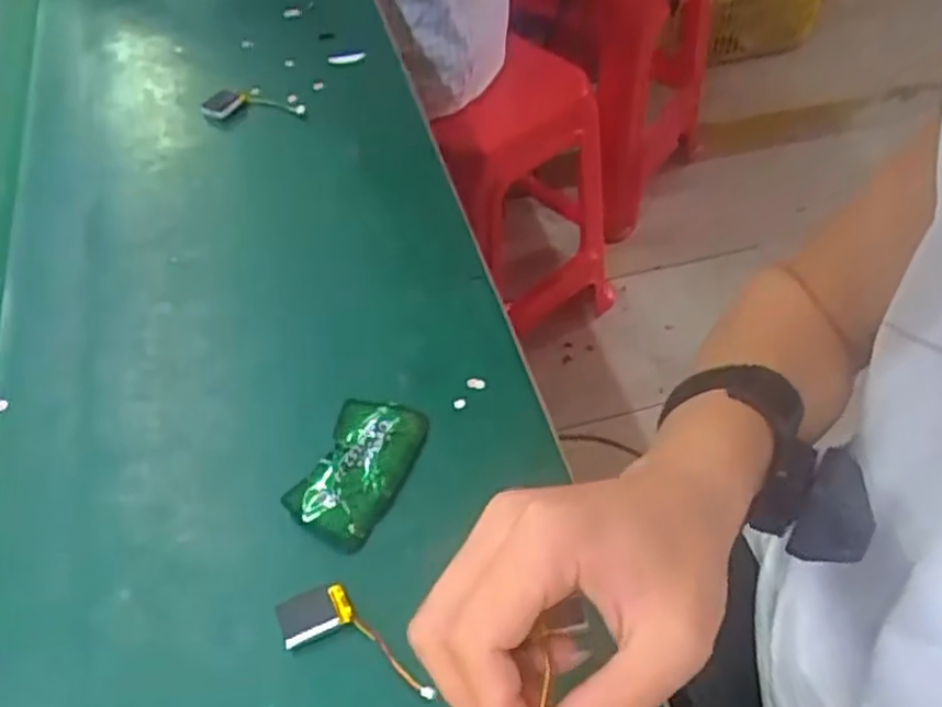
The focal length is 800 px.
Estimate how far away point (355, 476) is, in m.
0.410
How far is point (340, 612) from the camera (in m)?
0.356
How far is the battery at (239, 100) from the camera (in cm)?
63.4
